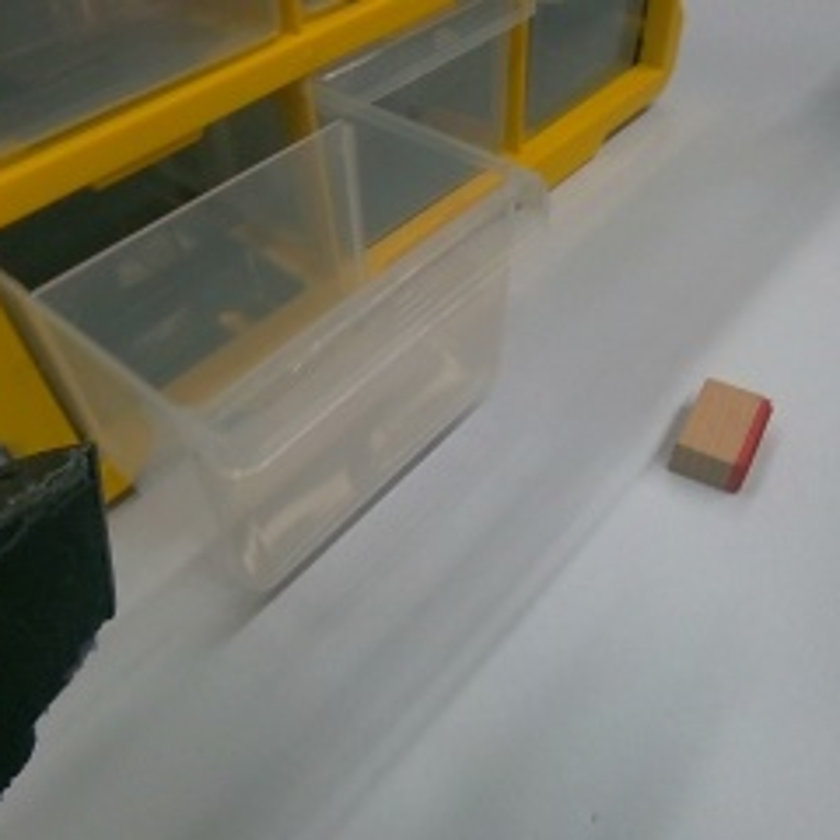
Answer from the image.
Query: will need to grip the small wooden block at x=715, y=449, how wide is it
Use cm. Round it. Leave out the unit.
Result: 2
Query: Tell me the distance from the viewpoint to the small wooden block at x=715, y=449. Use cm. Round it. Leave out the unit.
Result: 25
